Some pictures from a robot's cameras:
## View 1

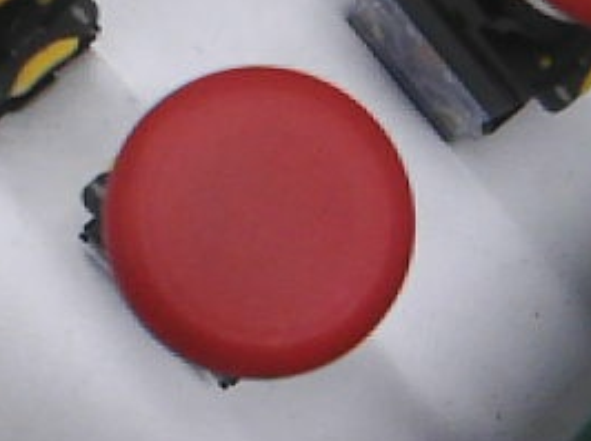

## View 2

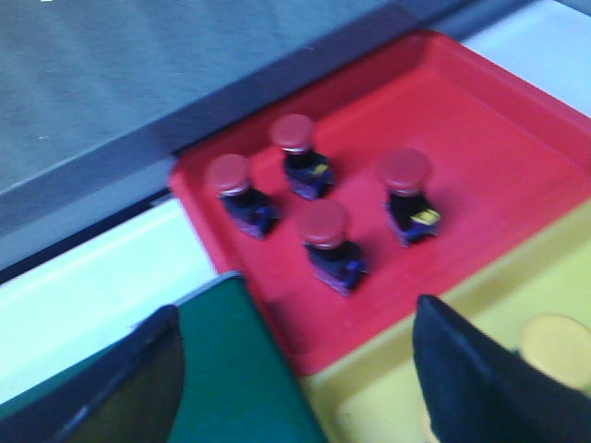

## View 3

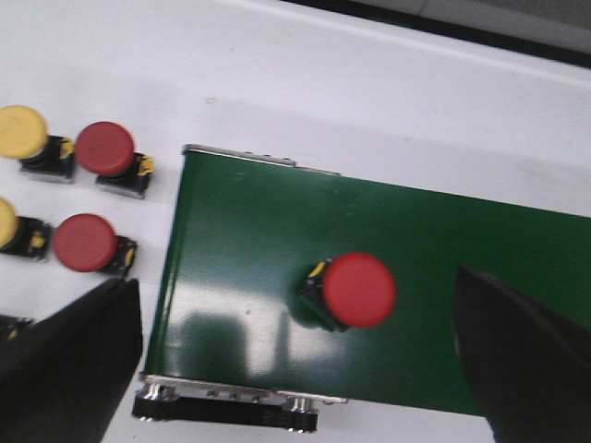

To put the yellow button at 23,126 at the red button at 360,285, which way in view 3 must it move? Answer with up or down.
Down
